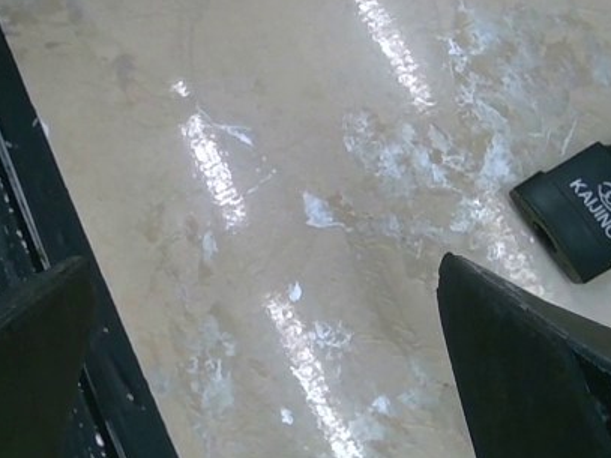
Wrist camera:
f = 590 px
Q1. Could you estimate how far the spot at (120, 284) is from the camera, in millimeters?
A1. approx. 365 mm

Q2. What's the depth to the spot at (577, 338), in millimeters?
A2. approx. 93 mm

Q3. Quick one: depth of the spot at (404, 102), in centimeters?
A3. approx. 33.7 cm

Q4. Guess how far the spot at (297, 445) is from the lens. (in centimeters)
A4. approx. 33.7 cm

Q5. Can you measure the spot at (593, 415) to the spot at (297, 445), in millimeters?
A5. approx. 276 mm

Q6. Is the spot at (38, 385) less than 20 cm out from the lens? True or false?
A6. true

